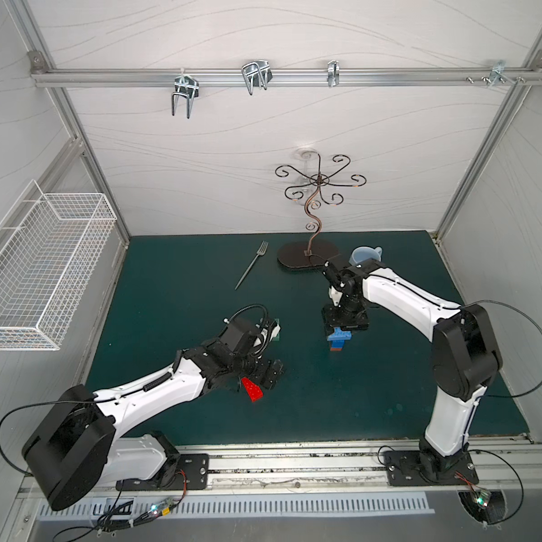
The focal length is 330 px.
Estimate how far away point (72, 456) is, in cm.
41.4
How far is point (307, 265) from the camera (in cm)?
112.2
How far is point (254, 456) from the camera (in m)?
0.78
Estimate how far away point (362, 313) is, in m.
0.76
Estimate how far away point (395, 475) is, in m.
0.75
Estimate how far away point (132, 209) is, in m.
1.17
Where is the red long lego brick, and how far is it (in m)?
(255, 392), 0.856 m
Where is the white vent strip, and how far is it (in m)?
(292, 500), 0.722 m
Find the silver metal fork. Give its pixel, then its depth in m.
(264, 245), 1.190 m
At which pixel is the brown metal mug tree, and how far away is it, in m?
(301, 254), 1.169 m
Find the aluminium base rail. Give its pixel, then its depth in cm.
(509, 467), 68.0 cm
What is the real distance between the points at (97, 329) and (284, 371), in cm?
64.4
